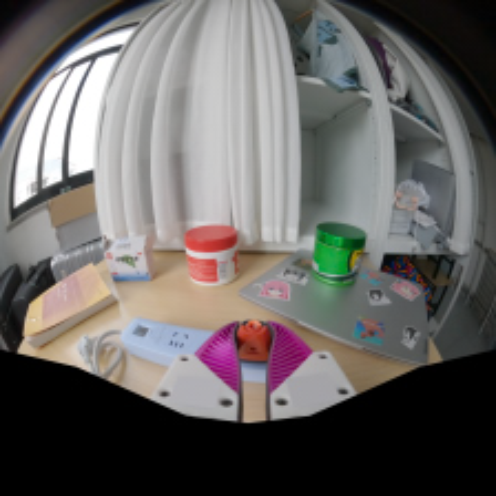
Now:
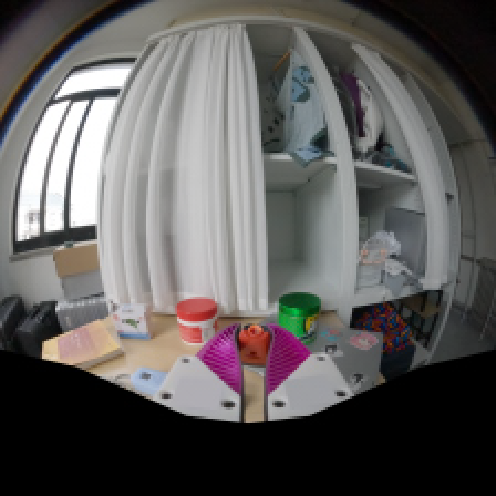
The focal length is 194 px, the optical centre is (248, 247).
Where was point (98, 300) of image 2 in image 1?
[96, 245]
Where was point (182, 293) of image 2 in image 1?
[192, 221]
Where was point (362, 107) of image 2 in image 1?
[388, 65]
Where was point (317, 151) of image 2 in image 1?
[352, 82]
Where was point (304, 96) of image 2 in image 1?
[331, 40]
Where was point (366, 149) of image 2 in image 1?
[396, 98]
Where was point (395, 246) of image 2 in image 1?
[425, 198]
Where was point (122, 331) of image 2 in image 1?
[117, 273]
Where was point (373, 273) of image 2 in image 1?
[403, 220]
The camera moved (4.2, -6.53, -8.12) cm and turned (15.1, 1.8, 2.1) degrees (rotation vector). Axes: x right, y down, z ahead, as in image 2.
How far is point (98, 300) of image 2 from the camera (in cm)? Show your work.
Same point in image 1: (96, 245)
Lens distortion: too large to triangulate
Depth by eye ~ 62.7 cm
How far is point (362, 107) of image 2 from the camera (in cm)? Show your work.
Same point in image 1: (388, 65)
Lens distortion: too large to triangulate
Depth by eye ~ 54.8 cm
